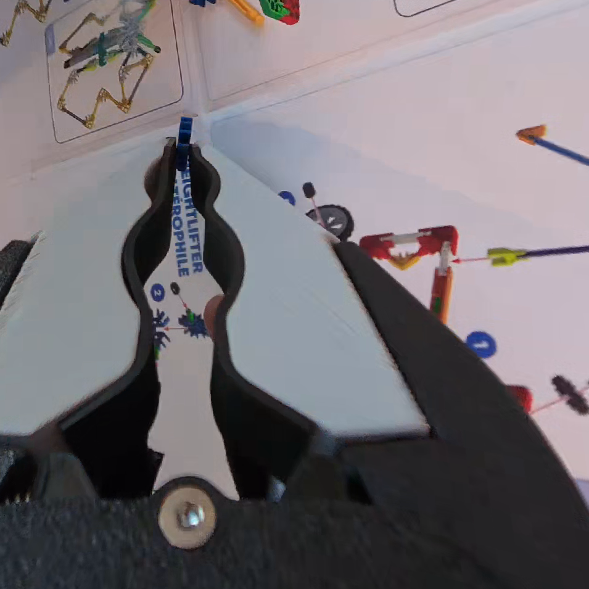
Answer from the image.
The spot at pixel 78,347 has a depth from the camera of 7.3 cm.
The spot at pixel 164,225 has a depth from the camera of 12.3 cm.
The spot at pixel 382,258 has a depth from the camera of 14.9 cm.
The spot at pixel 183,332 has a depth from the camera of 18.1 cm.
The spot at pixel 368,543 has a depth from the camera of 5.8 cm.
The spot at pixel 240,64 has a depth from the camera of 15.6 cm.
